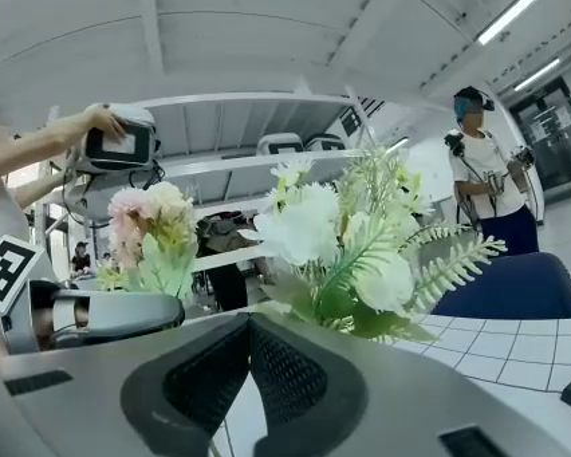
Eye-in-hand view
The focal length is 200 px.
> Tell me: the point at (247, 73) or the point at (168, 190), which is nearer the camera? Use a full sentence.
When the point at (247, 73) and the point at (168, 190) are compared by distance to the camera, the closer is the point at (168, 190).
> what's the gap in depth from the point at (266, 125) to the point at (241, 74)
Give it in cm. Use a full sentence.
The point at (241, 74) sits deeper in the scene than the point at (266, 125), by 35cm.
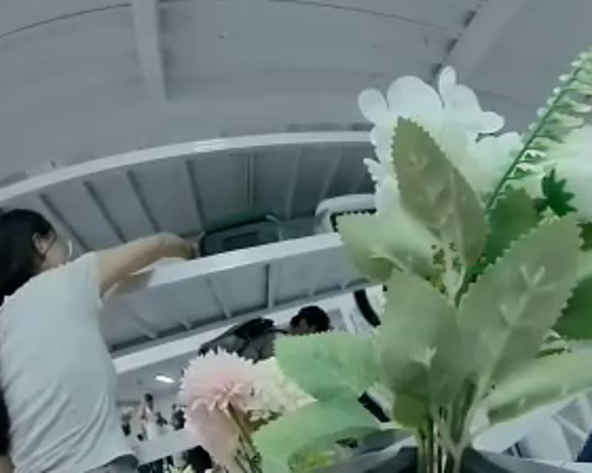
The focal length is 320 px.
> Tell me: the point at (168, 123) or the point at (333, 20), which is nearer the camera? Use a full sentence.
When the point at (168, 123) and the point at (333, 20) are compared by distance to the camera, the closer is the point at (333, 20).
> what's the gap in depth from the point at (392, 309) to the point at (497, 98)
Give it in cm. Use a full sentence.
The point at (497, 98) sits deeper in the scene than the point at (392, 309), by 240cm.
